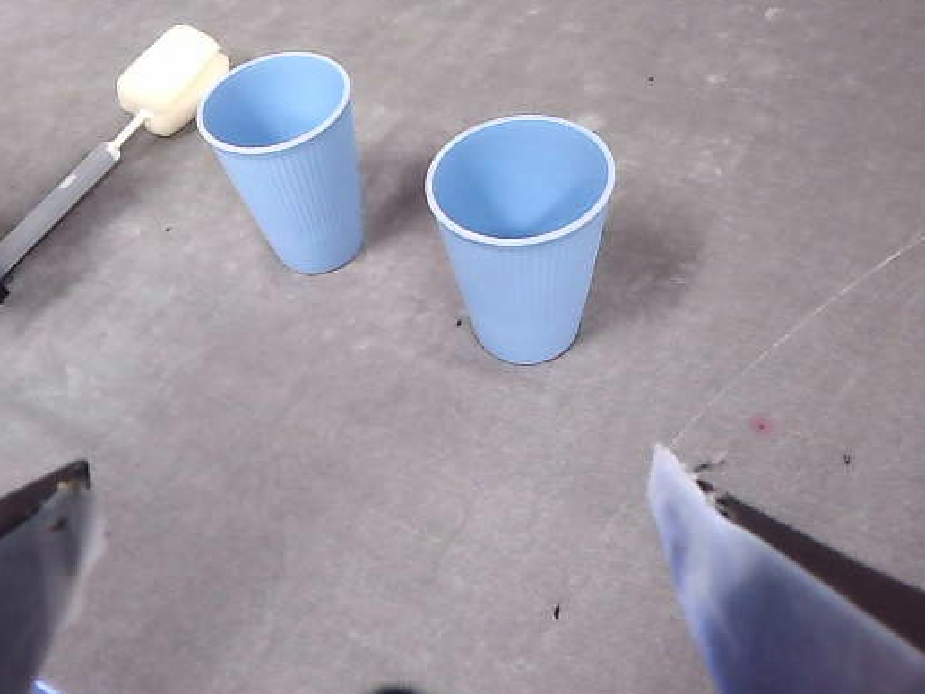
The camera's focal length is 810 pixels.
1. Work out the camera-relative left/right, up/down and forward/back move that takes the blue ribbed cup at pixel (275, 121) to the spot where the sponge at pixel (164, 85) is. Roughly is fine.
9 cm to the left, 5 cm up, 11 cm forward
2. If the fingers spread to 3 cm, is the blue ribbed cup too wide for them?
yes
